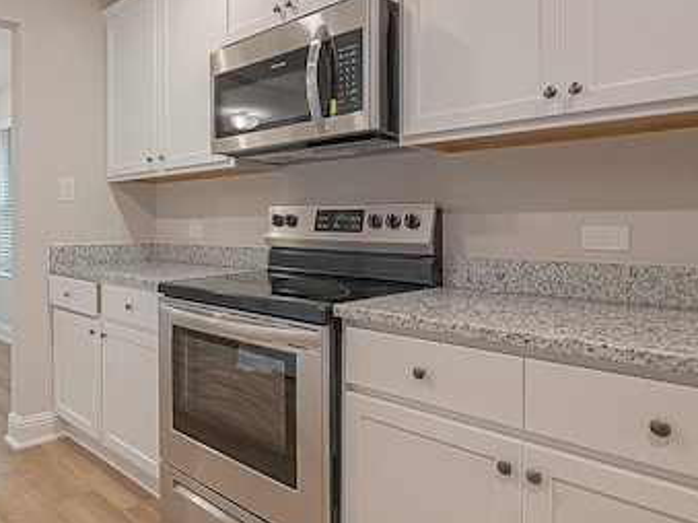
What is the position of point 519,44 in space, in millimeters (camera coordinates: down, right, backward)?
(-603, 449, -1612)

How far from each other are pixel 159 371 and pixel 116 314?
46cm

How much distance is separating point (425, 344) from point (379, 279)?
2.19 ft

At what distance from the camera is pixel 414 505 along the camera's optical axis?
1.51 m

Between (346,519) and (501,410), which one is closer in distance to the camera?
(501,410)

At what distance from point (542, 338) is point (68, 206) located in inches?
100

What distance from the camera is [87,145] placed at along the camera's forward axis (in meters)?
2.90

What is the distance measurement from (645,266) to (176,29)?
2139 millimetres

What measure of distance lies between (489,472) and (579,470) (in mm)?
195

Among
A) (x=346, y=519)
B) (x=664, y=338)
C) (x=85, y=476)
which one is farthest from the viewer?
(x=85, y=476)

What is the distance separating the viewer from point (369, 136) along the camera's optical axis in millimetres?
1812

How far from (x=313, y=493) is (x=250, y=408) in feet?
1.05

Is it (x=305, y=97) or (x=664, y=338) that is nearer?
(x=664, y=338)

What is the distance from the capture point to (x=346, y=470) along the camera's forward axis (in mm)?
1628

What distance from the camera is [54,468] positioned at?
2.55 m

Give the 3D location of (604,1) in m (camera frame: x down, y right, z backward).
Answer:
(-0.65, 0.61, -1.48)

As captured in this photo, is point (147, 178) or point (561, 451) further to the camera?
point (147, 178)

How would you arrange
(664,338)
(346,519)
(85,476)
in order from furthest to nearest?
(85,476), (346,519), (664,338)

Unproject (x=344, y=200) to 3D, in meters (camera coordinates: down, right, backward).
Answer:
(-0.26, -0.04, -2.33)

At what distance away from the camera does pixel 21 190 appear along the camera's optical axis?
263cm

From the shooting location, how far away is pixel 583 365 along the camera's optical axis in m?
1.27

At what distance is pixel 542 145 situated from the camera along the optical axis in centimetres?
189

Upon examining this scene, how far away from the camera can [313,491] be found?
1638 mm
